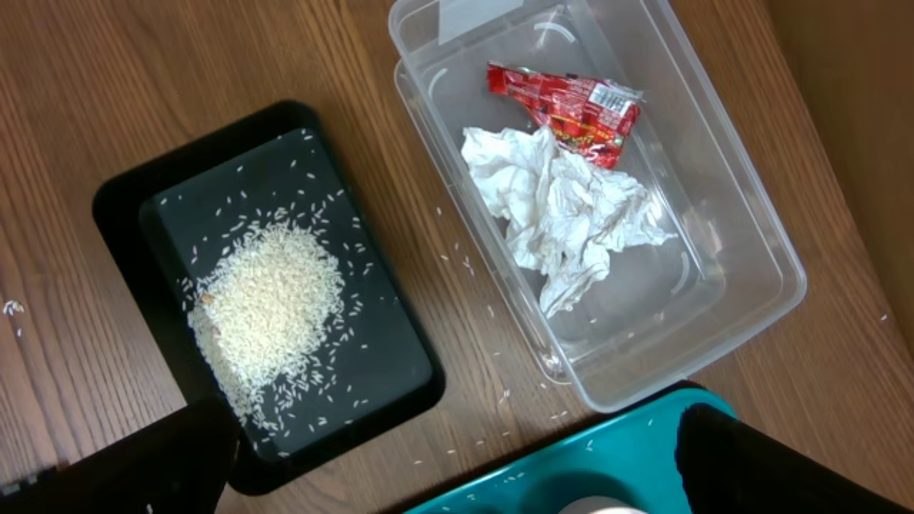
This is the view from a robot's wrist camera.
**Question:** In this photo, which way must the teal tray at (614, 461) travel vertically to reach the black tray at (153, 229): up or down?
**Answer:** up

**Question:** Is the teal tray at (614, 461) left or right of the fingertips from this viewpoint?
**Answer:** right

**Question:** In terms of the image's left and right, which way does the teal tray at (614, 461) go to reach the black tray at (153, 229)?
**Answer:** left

